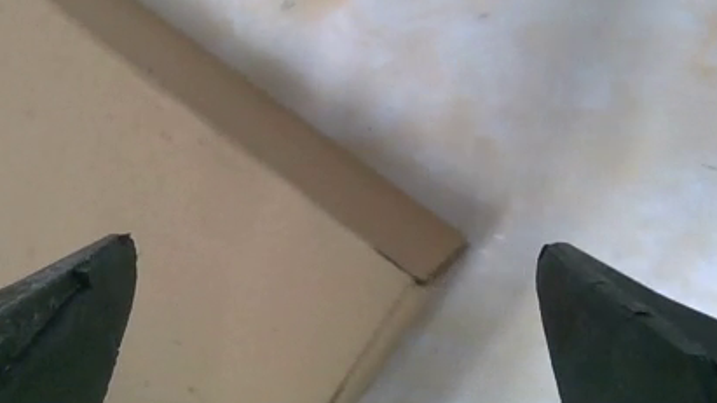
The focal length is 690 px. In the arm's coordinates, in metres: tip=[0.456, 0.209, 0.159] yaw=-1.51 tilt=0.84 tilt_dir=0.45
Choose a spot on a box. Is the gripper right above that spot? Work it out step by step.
Box: pixel (53, 121)
Going straight down, the gripper lands at: (468, 183)
Gap right in the picture ~ -0.161 m
Gap up in the picture ~ 0.024 m
Picture right, in the arm's axes = (cos(yaw), sin(yaw)) = (cos(-1.51), sin(-1.51)) = (0.061, -0.998)
Picture up, in the arm's axes = (-sin(yaw), cos(yaw)) = (0.998, 0.061)
Move = gap right * picture right + gap up * picture up = -0.161 * (0.061, -0.998) + 0.024 * (0.998, 0.061) = (0.014, 0.162) m
New position = tip + move = (0.456, 0.209) + (0.014, 0.162) = (0.470, 0.371) m
Distance to move = sqrt(0.014**2 + 0.162**2) = 0.163 m
Lined up (within 0.02 m)? 0.163 >= 0.02, so no
